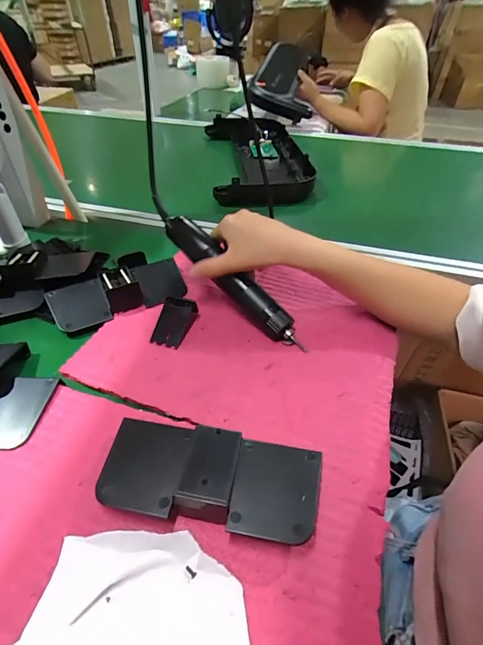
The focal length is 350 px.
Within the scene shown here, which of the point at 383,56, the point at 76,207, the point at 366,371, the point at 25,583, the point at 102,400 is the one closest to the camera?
the point at 25,583

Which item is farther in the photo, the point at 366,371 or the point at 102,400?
the point at 366,371

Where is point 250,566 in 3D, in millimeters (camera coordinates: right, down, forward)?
(6, 165, 240)

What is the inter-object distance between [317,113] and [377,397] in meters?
0.984

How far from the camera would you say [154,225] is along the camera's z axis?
0.622 metres

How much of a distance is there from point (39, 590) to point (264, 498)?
156mm

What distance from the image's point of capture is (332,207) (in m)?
0.678

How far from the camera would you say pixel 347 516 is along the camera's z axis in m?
0.263

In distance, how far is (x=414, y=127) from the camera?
45.26 inches

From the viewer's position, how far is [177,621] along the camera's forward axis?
21.8cm

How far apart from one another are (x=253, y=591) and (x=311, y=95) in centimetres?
125.0

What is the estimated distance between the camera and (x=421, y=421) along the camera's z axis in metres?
0.980

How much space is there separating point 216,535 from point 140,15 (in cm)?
46.2

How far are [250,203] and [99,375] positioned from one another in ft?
1.515

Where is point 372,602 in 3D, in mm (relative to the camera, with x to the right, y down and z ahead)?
(84, 180, 227)

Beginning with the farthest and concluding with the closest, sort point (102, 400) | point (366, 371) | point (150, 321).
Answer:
point (150, 321), point (366, 371), point (102, 400)

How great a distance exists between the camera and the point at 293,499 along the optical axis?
25.1 cm

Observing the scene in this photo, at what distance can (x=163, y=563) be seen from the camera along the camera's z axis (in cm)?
23.7

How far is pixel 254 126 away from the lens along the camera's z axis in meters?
0.955

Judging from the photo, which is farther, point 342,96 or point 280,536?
point 342,96

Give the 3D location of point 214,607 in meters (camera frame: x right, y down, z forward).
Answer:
(-0.017, 0.180, 0.223)

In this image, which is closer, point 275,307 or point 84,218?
point 275,307

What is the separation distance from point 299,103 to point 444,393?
2.972 ft
